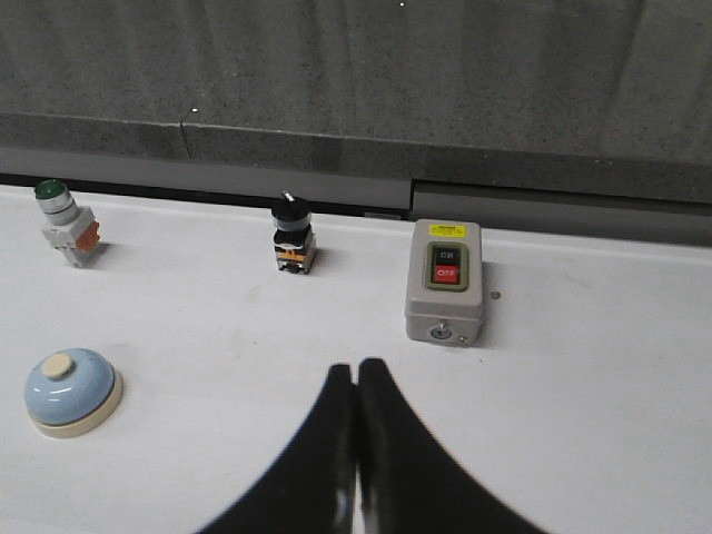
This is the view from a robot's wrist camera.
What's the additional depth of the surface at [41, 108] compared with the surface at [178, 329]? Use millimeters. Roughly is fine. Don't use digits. ninety-one millimetres
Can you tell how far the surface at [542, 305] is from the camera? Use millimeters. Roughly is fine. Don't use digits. four hundred sixty-nine millimetres
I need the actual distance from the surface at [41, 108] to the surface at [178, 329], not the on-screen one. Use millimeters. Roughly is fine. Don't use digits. two hundred eighty millimetres
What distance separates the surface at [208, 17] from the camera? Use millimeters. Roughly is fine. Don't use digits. seven hundred thirty-five millimetres
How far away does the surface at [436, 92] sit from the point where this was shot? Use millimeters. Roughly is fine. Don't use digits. five hundred sixty-three millimetres
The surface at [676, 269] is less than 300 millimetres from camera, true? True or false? false
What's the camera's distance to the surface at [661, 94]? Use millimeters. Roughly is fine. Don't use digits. five hundred fifty millimetres
